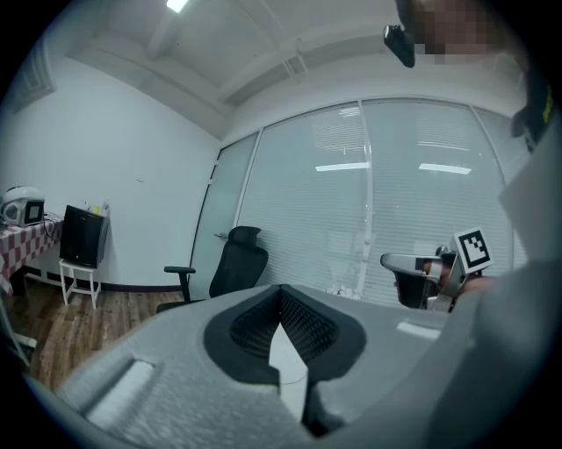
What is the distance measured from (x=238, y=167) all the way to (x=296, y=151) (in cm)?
77.2

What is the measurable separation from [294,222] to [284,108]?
1.442m

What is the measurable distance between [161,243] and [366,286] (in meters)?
2.206

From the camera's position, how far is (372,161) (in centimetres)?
73.1

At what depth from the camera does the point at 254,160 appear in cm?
137.3

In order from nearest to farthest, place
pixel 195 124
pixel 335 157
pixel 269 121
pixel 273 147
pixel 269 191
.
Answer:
pixel 335 157 → pixel 269 191 → pixel 273 147 → pixel 269 121 → pixel 195 124

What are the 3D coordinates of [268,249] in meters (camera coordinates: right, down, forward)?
(-0.096, 0.216, 1.026)

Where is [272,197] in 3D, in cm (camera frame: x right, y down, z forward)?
(-6.7, -20.8, 111.6)

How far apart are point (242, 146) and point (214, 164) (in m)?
0.669

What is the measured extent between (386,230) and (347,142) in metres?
0.694

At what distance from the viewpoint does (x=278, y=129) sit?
1.289 meters

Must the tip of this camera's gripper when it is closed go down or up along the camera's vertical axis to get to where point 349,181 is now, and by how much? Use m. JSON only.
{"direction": "up", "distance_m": 0.320}

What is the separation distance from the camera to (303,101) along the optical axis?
1186 millimetres

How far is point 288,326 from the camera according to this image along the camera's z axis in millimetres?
93

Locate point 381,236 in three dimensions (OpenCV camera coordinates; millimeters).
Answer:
(565, 80, 637)

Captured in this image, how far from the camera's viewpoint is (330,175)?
0.880 meters

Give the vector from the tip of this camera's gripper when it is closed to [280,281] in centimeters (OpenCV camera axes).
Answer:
(-0.7, 38.0, 79.8)

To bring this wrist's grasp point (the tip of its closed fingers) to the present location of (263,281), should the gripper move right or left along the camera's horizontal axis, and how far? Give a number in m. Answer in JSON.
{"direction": "left", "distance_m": 0.138}

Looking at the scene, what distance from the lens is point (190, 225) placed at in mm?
1731

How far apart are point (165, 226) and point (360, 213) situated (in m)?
2.143

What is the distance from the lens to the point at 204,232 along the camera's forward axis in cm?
164.4

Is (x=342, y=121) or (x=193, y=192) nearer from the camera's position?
(x=342, y=121)

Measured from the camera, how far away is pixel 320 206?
87.7 cm

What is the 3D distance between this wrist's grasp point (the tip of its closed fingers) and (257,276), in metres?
0.784

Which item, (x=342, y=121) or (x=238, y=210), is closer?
(x=342, y=121)

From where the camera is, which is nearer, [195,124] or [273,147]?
[273,147]

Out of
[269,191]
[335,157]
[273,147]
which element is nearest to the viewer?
[335,157]
